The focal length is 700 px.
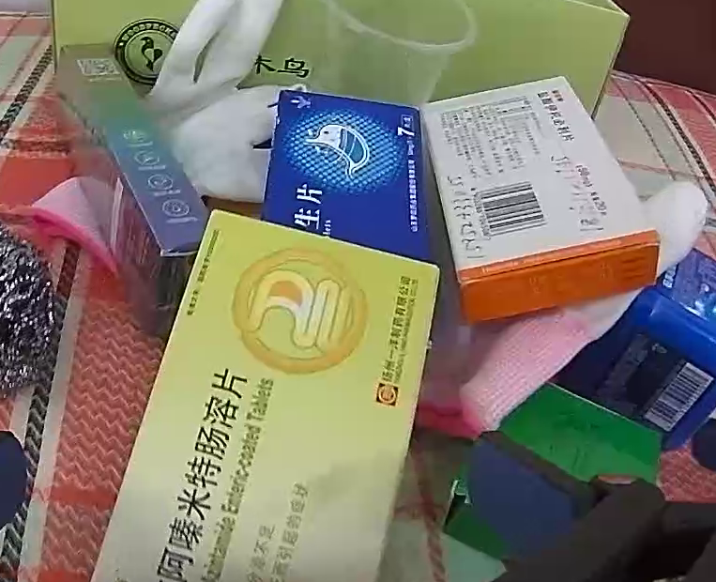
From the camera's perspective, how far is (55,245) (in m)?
0.251

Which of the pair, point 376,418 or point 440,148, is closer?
point 376,418

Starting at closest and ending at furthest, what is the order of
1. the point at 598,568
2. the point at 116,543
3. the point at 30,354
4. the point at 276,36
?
the point at 598,568, the point at 116,543, the point at 30,354, the point at 276,36

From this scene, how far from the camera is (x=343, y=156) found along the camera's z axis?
0.805 feet

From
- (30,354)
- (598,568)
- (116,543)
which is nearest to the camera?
(598,568)

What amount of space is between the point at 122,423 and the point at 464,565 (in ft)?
0.370

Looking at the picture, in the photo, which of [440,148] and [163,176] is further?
[440,148]

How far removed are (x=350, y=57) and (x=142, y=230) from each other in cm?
11.2

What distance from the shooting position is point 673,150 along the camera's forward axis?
0.418 metres

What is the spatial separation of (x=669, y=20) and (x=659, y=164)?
6.64 inches

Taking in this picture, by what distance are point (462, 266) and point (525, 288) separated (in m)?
0.021

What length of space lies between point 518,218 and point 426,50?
75 millimetres

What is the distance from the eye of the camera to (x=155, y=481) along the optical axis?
0.518ft

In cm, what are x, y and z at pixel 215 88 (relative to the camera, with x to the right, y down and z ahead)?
(-5.9, -8.5, 28.1)

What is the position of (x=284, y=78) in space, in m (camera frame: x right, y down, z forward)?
(-0.033, -0.099, 0.314)

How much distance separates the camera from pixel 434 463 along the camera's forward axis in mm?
218

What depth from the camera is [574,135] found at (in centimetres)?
25.2

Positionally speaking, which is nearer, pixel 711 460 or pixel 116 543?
pixel 116 543

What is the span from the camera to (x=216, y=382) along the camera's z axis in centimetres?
17.0

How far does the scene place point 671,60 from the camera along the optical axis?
0.510 meters

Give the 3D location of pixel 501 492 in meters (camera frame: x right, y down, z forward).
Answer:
(0.026, 0.035, 0.119)

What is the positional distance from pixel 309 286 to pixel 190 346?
3.5cm

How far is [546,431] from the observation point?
212 millimetres
